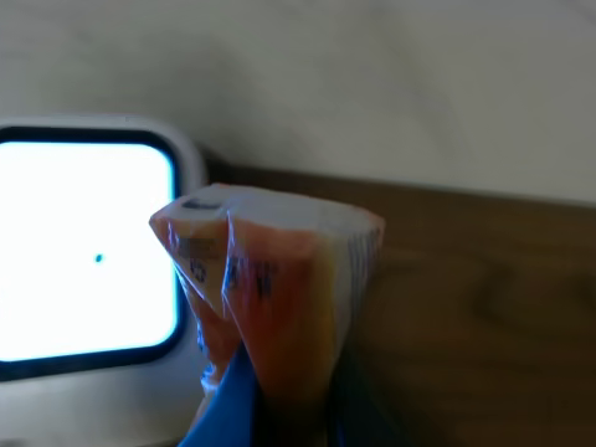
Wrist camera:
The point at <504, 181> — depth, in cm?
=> About 31.1 centimetres from the camera.
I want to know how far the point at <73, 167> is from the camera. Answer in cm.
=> 14.1 centimetres, roughly.
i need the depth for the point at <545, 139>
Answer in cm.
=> 26.8 centimetres.
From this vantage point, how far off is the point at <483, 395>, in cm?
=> The depth is 23.4 centimetres.
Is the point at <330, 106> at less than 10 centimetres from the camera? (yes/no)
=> no
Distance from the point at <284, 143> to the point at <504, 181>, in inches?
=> I get 7.0 inches.
